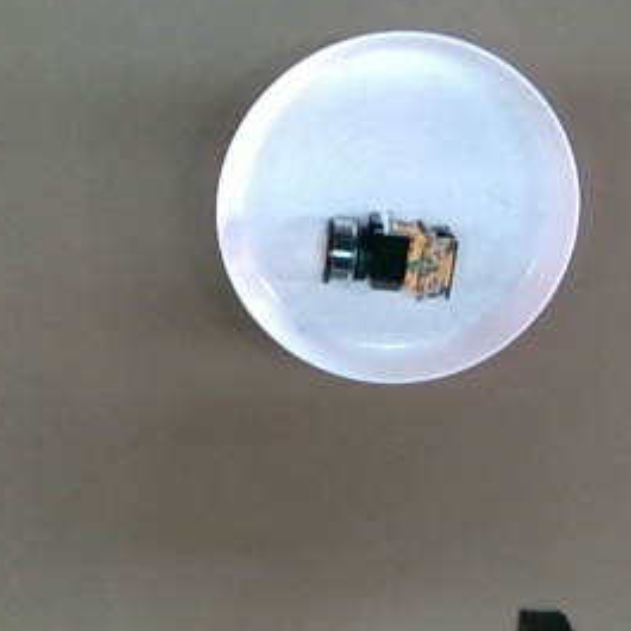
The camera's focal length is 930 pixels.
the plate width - 185 mm
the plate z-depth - 471 mm
